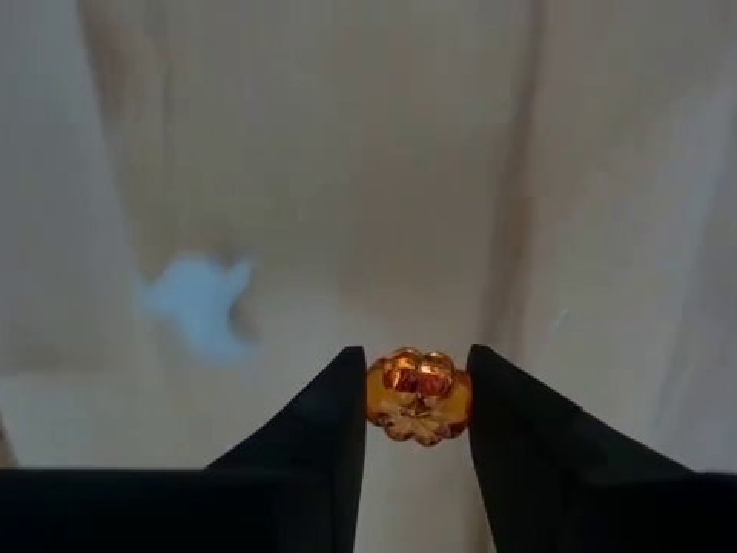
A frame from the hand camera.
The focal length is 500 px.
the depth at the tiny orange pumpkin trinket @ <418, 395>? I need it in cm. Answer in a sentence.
From where the picture was taken, the tiny orange pumpkin trinket @ <418, 395> is about 10.5 cm away.

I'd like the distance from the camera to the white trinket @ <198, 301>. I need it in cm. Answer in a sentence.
In this image, the depth of the white trinket @ <198, 301> is roughly 12.0 cm.

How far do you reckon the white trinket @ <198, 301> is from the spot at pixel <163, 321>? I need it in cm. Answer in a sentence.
The actual distance between the white trinket @ <198, 301> and the spot at pixel <163, 321> is close to 1.1 cm.

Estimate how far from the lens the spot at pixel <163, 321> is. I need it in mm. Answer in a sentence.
The camera sees the spot at pixel <163, 321> at a depth of 122 mm.

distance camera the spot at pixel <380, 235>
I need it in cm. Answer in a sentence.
From the viewpoint of this photo, the spot at pixel <380, 235> is 11.7 cm away.

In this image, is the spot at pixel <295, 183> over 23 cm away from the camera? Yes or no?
No

